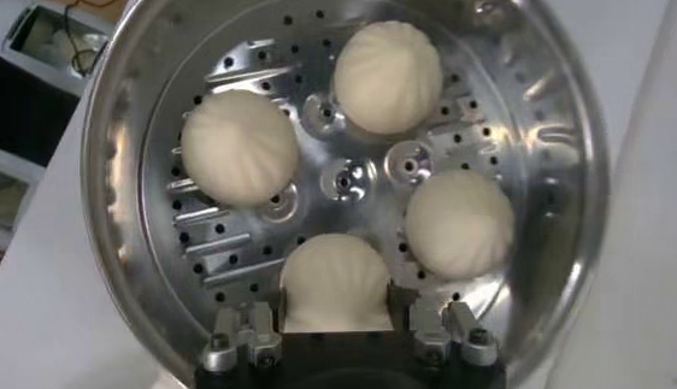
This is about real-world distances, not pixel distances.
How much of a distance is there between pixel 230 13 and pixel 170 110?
0.080m

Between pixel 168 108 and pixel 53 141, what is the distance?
75.7cm

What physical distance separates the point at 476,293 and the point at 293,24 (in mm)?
237

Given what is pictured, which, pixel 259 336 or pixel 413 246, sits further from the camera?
pixel 413 246

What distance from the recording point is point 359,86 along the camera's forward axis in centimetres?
27.3

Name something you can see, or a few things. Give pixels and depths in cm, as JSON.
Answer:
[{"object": "bun", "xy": [336, 284], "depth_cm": 22.5}, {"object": "tray", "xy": [343, 176], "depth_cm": 28.9}]

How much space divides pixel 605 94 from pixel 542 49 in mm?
321

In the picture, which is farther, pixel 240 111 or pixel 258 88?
pixel 258 88

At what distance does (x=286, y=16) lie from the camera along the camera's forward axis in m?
0.298

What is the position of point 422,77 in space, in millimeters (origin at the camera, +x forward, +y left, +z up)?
(267, -55, 77)

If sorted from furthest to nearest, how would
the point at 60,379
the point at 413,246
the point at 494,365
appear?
1. the point at 60,379
2. the point at 413,246
3. the point at 494,365

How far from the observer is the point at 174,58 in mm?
268

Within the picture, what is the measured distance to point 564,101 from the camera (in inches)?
9.92

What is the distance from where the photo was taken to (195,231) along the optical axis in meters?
0.271

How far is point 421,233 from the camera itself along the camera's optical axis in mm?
269

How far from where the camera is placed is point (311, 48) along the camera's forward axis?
299 millimetres

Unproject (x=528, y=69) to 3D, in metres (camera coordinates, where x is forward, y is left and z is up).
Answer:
(0.268, -0.125, 0.082)

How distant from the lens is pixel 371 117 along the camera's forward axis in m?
0.277
